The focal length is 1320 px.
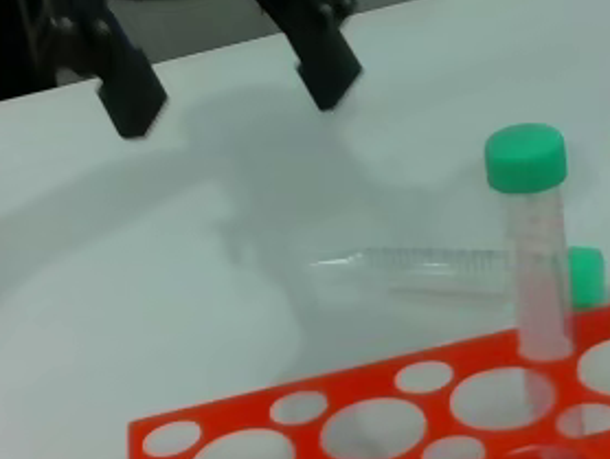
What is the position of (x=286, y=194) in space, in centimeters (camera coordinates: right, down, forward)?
(-0.9, -1.7, 63.0)

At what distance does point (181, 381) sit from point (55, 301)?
0.095 meters

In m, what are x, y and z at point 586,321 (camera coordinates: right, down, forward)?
(0.086, 0.028, 0.400)

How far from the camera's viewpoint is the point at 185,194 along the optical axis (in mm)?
647

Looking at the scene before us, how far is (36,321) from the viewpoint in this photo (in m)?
0.570

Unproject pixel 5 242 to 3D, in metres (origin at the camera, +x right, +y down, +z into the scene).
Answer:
(-0.141, 0.006, 0.636)

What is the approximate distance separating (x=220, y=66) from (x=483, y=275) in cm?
29.3

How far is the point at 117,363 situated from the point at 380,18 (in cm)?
34.9

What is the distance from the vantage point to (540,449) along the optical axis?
364 mm

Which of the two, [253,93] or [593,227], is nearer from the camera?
[593,227]

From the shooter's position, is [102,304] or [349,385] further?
[102,304]

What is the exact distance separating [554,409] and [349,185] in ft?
0.883

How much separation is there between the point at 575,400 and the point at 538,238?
49 mm

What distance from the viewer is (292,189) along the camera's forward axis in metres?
0.633

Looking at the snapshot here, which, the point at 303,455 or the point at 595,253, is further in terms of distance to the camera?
the point at 595,253

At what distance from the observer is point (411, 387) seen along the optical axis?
40.5cm

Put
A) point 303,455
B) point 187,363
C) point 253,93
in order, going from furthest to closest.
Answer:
point 253,93 → point 187,363 → point 303,455

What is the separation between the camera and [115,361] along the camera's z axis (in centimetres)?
53.3

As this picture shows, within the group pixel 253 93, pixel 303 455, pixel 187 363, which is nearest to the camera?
pixel 303 455

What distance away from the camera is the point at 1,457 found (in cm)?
49.2

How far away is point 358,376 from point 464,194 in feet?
0.685

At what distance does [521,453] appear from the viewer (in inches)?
14.37

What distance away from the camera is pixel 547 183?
0.352 meters
